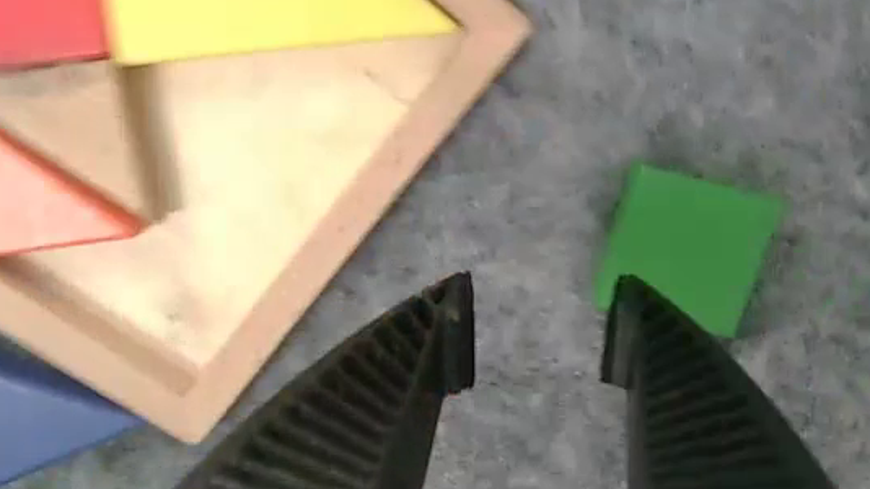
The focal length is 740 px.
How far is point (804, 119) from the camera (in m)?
0.175
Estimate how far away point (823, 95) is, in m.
0.175
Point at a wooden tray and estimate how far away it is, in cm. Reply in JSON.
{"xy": [483, 59], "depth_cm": 16.1}
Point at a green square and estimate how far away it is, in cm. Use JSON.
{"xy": [691, 245], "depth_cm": 17.0}
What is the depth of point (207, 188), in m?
0.167
